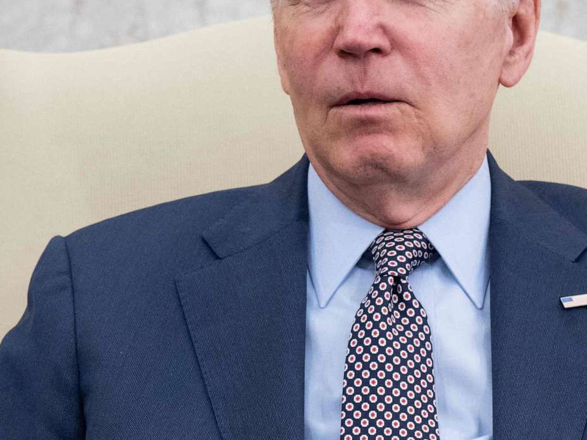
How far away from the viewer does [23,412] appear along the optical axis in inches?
126

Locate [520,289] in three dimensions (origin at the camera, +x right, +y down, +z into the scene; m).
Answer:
(0.22, 0.07, 3.25)

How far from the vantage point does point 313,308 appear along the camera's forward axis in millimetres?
3325

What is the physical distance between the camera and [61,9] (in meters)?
5.28

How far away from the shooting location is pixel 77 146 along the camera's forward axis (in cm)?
379

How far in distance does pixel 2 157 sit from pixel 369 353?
29.4 inches

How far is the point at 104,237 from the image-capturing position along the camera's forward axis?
135 inches

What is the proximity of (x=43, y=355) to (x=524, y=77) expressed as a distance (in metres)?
0.88

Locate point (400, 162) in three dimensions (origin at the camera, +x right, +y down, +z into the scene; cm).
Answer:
(10, -6, 323)

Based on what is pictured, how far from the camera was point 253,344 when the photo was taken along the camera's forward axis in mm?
3209

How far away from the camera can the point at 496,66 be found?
3.40 metres

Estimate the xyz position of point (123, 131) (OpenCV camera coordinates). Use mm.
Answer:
(-195, -102, 3812)

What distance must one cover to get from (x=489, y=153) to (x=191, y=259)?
0.39 metres

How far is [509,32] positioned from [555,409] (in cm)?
51

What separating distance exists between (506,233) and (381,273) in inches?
5.8

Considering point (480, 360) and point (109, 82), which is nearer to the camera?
point (480, 360)

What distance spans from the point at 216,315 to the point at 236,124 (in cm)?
63

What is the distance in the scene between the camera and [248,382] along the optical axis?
10.4 feet

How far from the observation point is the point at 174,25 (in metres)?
5.33
